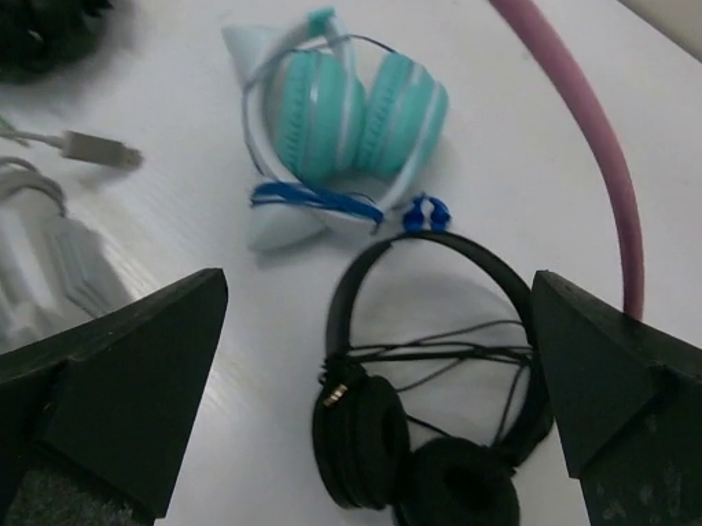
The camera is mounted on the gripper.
Input: Is the separation between the headphones seen at (449,492) and the tool tip below 0.33 meters? Write 1 for yes and 0 for no.
Output: 1
